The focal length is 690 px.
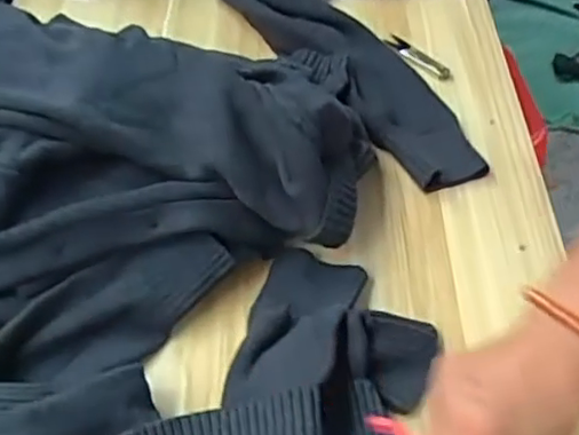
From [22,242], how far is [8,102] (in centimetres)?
12.0

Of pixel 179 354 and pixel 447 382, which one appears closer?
pixel 447 382

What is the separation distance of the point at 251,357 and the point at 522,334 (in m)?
0.201

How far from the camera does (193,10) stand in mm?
894

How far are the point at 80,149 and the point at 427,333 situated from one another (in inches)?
12.76

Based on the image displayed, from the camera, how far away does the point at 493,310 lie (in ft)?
1.974

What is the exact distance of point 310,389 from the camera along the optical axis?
469mm

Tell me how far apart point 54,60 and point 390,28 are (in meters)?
0.442

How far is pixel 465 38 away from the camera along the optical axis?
34.43 inches

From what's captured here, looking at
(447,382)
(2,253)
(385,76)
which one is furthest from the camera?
(385,76)

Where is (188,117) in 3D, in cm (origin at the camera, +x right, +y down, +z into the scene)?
(-8.8, -8.6, 60.0)

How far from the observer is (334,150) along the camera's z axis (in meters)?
0.610

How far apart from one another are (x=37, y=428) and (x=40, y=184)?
212 mm

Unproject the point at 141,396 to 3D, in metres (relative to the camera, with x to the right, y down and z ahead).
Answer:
(-0.108, 0.130, 0.489)

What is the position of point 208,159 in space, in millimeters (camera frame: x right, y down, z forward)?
(-69, -49, 588)

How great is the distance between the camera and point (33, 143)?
56.7cm

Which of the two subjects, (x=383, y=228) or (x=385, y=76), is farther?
(x=385, y=76)

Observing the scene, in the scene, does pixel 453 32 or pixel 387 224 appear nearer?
pixel 387 224

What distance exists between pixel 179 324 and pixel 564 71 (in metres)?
1.722

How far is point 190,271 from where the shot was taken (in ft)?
1.848

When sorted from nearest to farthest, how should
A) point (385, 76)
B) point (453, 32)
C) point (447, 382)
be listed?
point (447, 382), point (385, 76), point (453, 32)

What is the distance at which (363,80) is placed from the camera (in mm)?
762

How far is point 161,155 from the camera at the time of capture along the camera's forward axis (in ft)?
1.936
